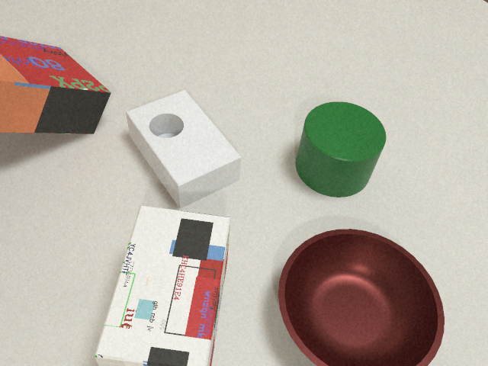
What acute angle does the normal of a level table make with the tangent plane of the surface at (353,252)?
37 deg
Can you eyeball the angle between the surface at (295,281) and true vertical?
35 deg
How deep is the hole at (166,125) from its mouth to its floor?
0.017 m
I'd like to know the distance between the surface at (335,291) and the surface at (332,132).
0.088 m
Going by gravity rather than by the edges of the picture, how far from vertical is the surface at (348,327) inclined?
90 deg
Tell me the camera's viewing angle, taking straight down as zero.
38 deg
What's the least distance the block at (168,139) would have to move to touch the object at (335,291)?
0.063 m
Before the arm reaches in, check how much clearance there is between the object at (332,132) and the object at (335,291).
0.035 m
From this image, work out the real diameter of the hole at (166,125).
0.020 m
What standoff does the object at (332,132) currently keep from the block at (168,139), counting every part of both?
0.036 m
